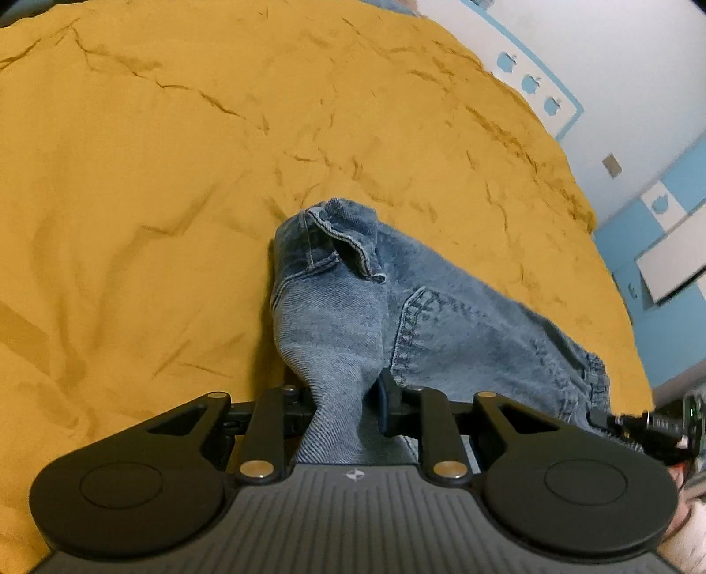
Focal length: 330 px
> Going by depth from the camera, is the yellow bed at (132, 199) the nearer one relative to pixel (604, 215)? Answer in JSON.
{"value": true}
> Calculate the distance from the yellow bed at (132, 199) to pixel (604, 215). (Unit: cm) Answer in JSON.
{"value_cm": 259.4}
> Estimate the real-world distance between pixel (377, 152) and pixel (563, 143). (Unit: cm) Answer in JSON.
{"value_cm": 182.6}
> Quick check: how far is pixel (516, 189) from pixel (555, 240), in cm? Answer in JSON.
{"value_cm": 15.8}
